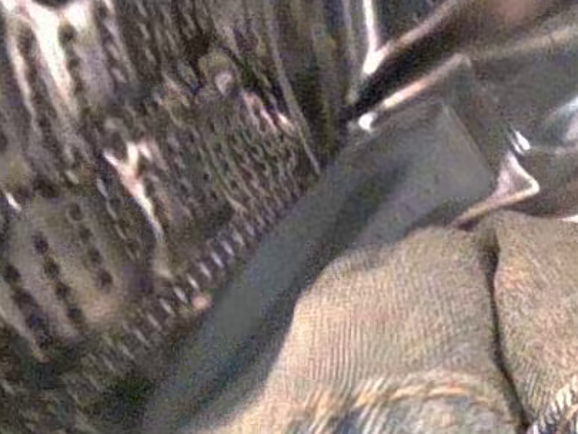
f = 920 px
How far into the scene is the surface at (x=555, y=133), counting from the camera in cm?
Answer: about 50.3 centimeters
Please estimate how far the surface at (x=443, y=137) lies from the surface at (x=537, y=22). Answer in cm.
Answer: about 8.0 centimeters
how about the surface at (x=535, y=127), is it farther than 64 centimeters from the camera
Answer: no
